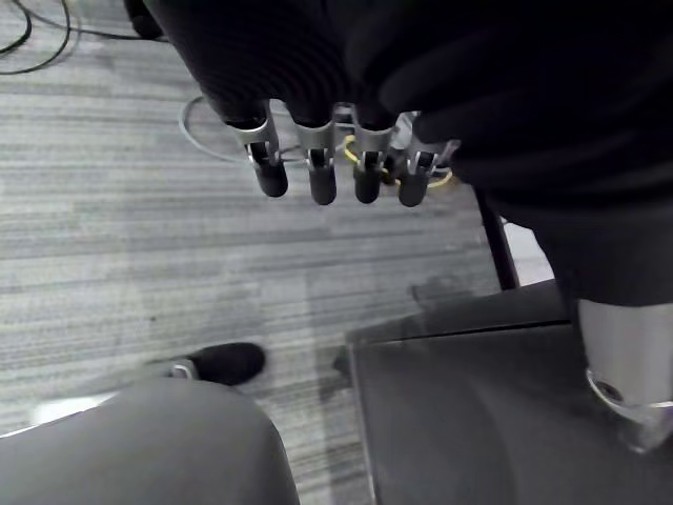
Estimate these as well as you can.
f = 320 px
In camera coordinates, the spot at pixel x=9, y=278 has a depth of 0.477 m.
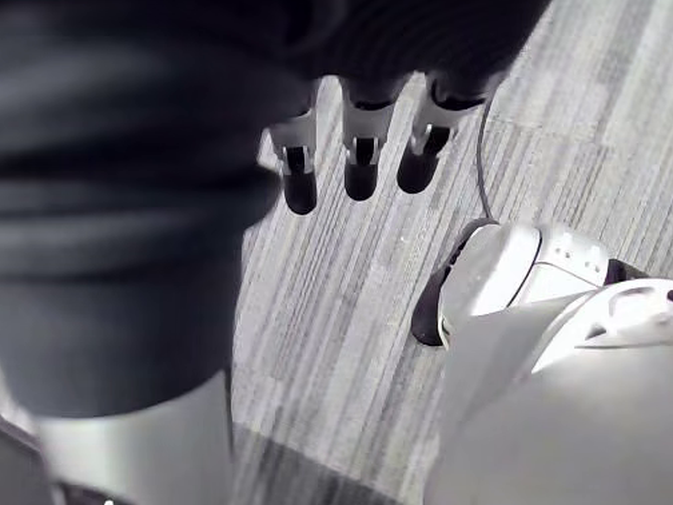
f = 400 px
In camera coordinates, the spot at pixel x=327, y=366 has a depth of 0.619 m.
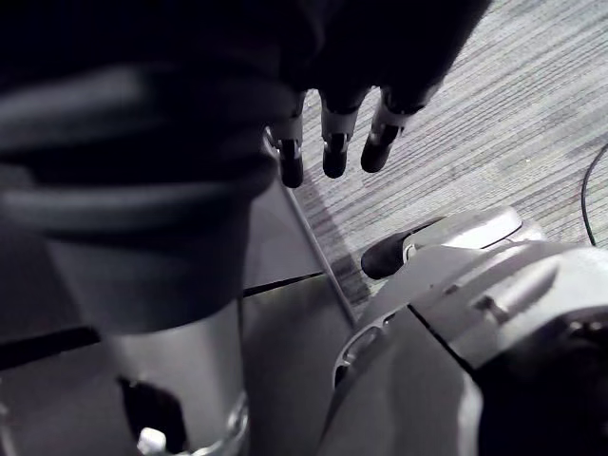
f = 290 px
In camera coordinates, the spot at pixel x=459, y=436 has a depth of 0.091 m.
